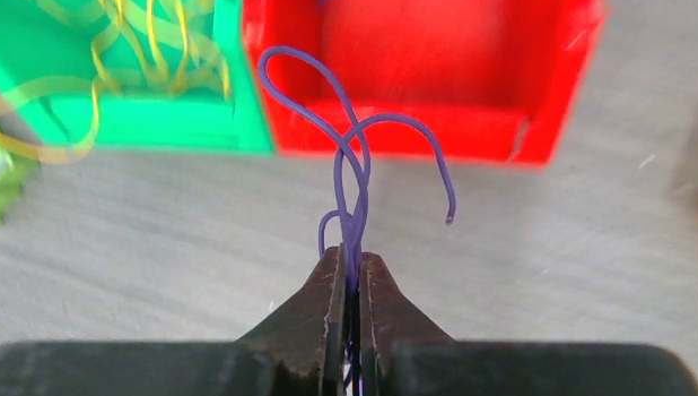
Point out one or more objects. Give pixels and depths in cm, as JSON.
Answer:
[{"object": "red plastic bin", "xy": [427, 115], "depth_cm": 19.9}]

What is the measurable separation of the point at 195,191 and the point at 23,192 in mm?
107

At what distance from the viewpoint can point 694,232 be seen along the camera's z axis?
0.735 ft

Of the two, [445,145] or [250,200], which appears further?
[250,200]

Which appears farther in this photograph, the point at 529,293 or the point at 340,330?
the point at 529,293

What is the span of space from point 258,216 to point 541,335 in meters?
0.157

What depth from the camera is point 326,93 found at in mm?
245

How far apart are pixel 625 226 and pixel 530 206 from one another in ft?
0.149

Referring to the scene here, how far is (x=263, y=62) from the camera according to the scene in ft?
0.596

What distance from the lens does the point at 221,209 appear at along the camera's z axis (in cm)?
26.4

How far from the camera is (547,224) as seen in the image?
23.6 centimetres

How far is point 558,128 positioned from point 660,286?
4.13 inches

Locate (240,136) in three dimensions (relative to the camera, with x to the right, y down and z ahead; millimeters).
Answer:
(-49, -27, 220)

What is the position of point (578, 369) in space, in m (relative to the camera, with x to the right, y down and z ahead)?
(0.016, 0.012, 0.033)

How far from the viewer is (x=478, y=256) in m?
0.242

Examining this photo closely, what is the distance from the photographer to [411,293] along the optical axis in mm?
248

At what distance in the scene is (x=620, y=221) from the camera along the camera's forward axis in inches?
9.04
